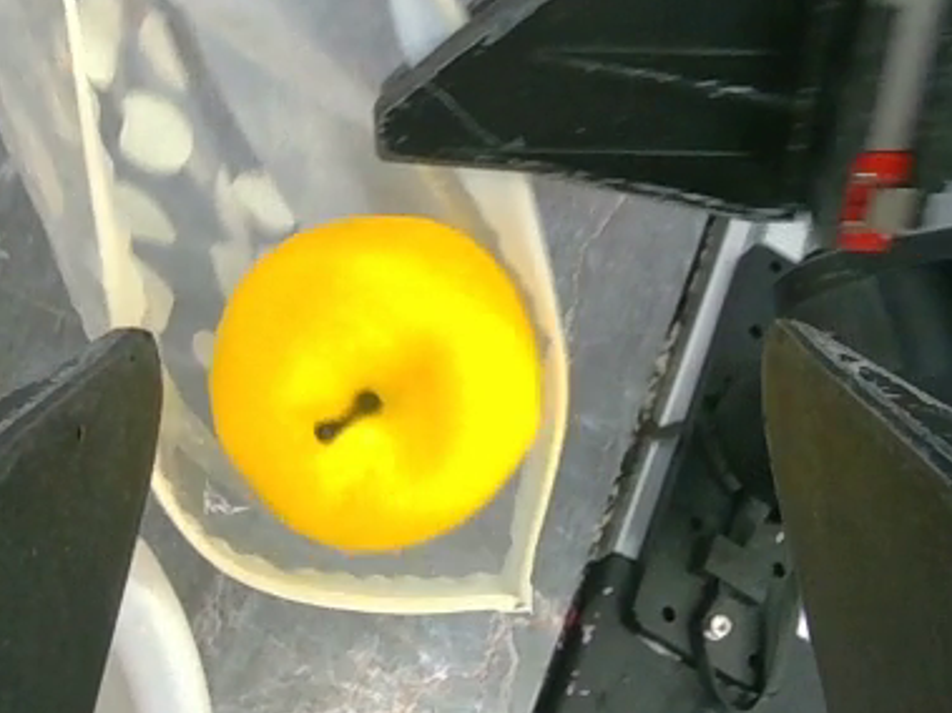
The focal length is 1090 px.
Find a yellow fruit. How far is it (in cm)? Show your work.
Pixel: (378, 365)
Endpoints: (376, 217), (376, 551)
Apparent size = 551 - 217 = 334 px
Real size: about 6.2 cm
Distance = focal length * real size / apparent size = 1090 * 6.2 / 334 = 20.2 cm
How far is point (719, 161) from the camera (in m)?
0.199
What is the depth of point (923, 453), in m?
0.097
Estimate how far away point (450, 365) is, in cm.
19.9
